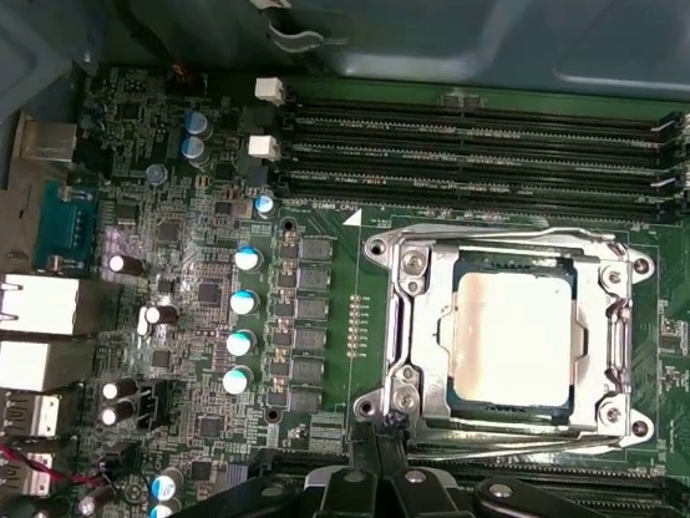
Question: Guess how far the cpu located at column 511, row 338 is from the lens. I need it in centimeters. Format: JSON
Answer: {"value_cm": 16.7}

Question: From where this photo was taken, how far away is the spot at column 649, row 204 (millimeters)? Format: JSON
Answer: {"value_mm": 176}

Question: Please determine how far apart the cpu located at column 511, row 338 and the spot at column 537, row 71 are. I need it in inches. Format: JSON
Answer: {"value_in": 3.7}

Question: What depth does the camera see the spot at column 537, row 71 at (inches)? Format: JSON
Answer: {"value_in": 6.8}

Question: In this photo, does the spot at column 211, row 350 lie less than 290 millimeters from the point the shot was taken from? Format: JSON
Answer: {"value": true}

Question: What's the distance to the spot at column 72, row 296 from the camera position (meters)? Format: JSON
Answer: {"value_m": 0.148}

